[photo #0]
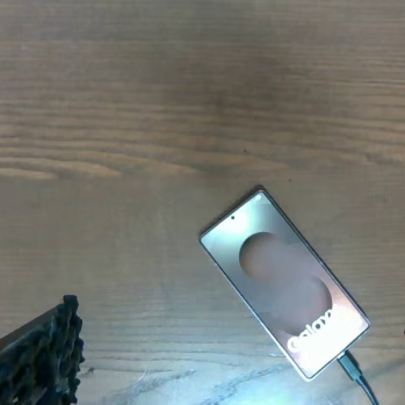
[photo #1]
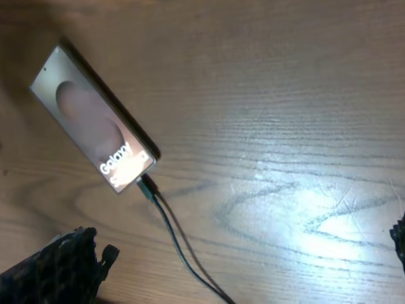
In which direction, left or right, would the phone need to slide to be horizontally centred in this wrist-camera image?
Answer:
Right
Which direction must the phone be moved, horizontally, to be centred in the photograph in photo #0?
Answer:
Left
